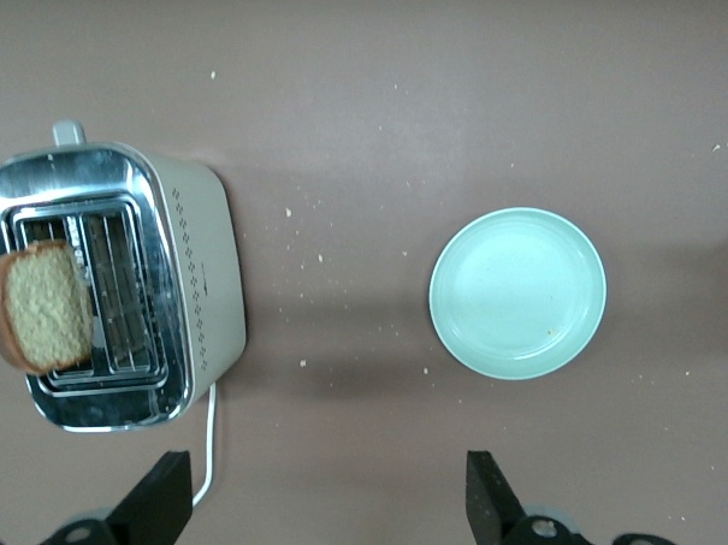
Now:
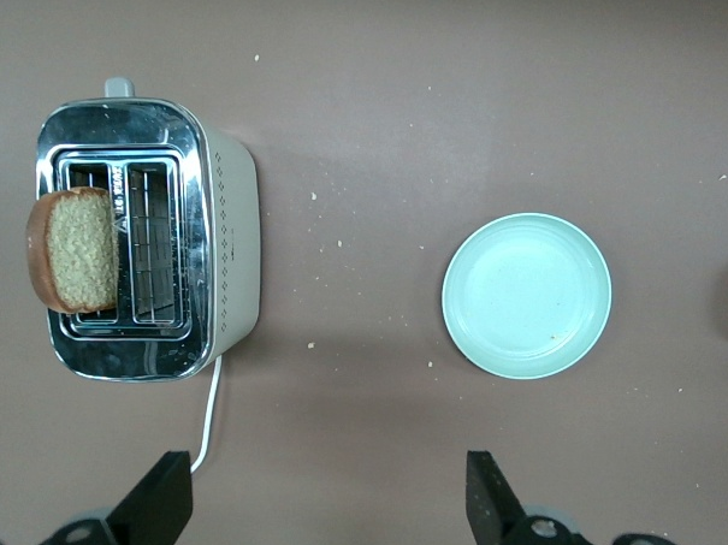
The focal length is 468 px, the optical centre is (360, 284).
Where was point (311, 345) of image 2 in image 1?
[303, 363]
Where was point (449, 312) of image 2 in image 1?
[439, 317]
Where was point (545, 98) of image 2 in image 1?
[519, 84]
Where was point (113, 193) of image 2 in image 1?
[72, 244]
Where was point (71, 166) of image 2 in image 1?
[26, 221]
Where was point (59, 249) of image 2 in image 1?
[21, 312]
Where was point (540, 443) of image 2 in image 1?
[546, 439]
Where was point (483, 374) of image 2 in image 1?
[480, 376]
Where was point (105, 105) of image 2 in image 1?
[50, 156]
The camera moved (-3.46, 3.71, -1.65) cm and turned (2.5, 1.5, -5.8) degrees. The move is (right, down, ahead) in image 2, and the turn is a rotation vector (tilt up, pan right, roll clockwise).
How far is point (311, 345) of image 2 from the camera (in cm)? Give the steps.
Same point in image 1: (303, 363)
Lens distortion: small
With the camera's turn undone = (303, 363) rotated by (-2.5, -1.5, 5.8) degrees = (281, 378)
Parallax in y = 378 − 345 = 33 px
Pixels from centre = 378 − 284 = 94 px
Depth = (focal length × move down − pixels from centre × move ahead) / parallax = (468 × 3.71 − 94 × (-1.65)) / 33 = (1736.28 − (-155.1)) / 33 = 1891.38 / 33 = 57.3 cm
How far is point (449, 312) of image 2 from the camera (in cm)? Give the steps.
Same point in image 1: (439, 317)
Lens distortion: small
With the camera's turn undone = (439, 317) rotated by (-2.5, -1.5, 5.8) degrees = (422, 345)
Parallax in y = 345 − 312 = 33 px
Pixels from centre = 345 − 284 = 61 px
Depth = (focal length × move down − pixels from centre × move ahead) / parallax = (468 × 3.71 − 61 × (-1.65)) / 33 = (1736.28 − (-100.65)) / 33 = 1836.93 / 33 = 55.7 cm
